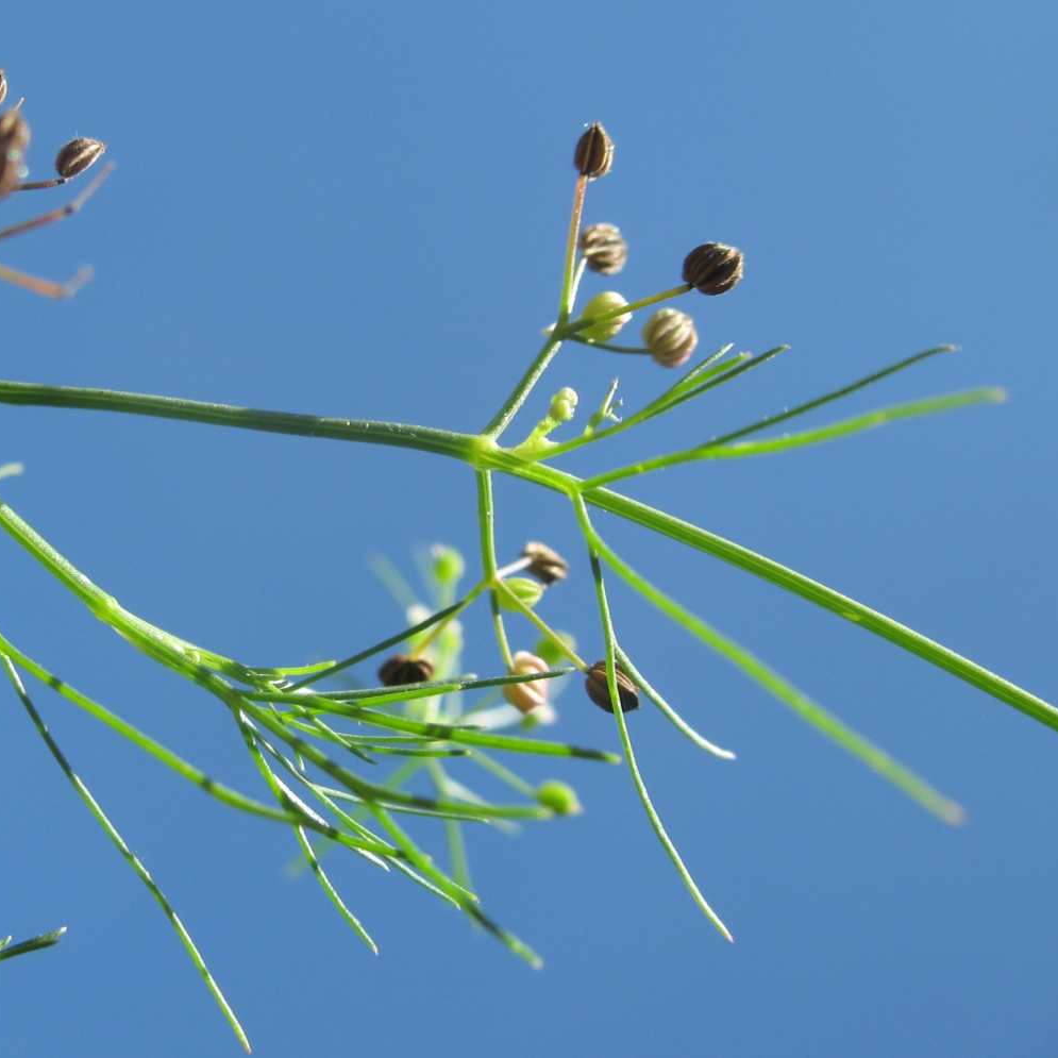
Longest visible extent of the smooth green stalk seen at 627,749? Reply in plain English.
Estimated 0.011 m.
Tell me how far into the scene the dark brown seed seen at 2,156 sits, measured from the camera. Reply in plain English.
0.030 m from the camera.
